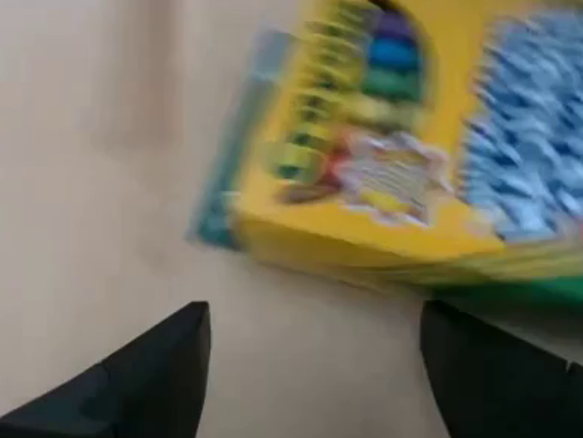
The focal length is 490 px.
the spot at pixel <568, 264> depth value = 9 cm
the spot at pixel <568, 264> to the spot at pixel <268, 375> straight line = 7 cm
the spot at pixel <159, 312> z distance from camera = 13 cm
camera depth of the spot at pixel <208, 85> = 15 cm
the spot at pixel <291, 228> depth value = 10 cm
